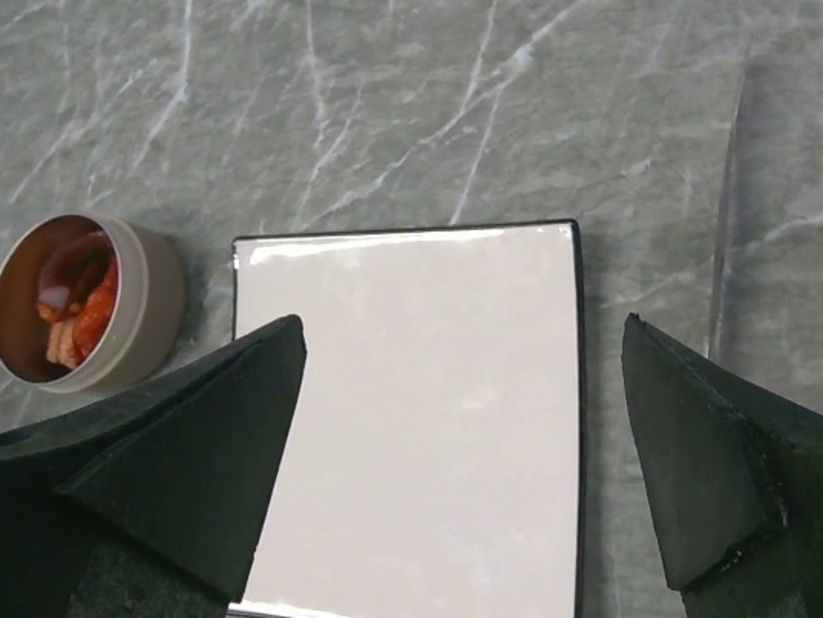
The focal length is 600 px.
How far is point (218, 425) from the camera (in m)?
0.103
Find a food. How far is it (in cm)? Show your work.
Pixel: (78, 276)
Edges: (37, 300), (114, 300)
Span in the image = 114 - 37 = 77 px
True span ≈ 4.8 cm
Depth = focal length · true span / span in the image = 600 · 4.8 / 77 = 37.4 cm
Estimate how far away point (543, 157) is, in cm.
35.3
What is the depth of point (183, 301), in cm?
39.8
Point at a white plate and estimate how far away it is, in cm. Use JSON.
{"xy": [426, 506], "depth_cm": 31.5}
